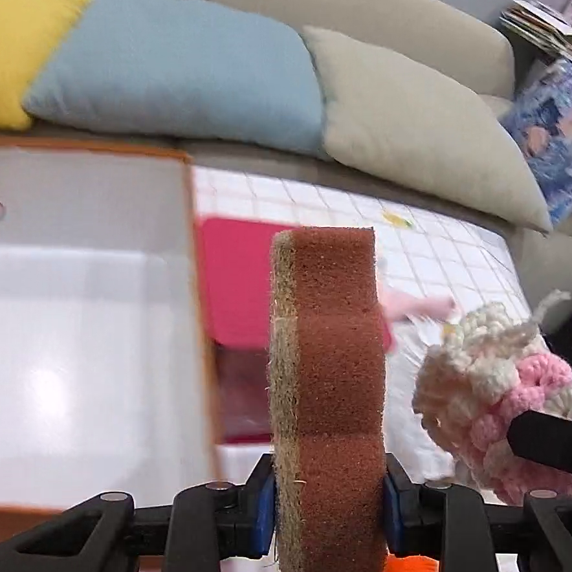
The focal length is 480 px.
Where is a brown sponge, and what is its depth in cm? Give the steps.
Pixel: (327, 398)
Edge pixels: (270, 412), (383, 412)
Size in the image = 383 - 270 = 113 px
Actual size ~ 3.0 cm
Distance from the camera = focal length * actual size / size in the image = 480 * 3.0 / 113 = 12.7 cm
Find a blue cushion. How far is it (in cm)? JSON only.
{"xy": [182, 68], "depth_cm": 53.6}
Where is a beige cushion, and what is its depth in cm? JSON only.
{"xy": [429, 120], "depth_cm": 68.9}
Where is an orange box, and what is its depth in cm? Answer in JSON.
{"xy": [7, 321], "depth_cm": 33.1}
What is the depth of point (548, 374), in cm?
18.1
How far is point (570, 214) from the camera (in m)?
0.897
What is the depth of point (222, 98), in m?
0.557
